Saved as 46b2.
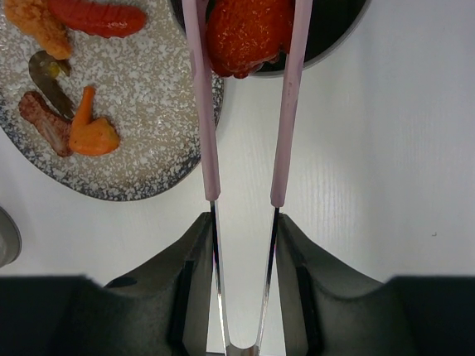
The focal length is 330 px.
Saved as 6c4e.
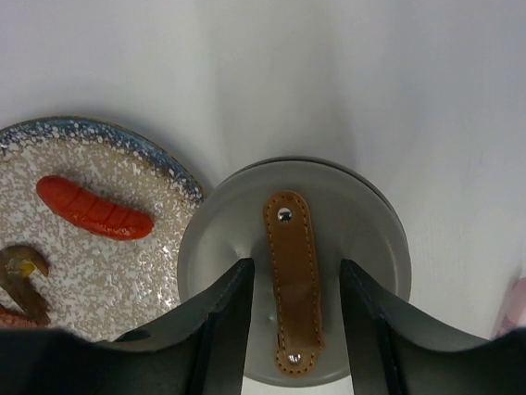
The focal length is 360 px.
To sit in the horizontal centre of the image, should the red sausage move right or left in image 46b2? right
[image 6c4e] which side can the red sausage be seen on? left
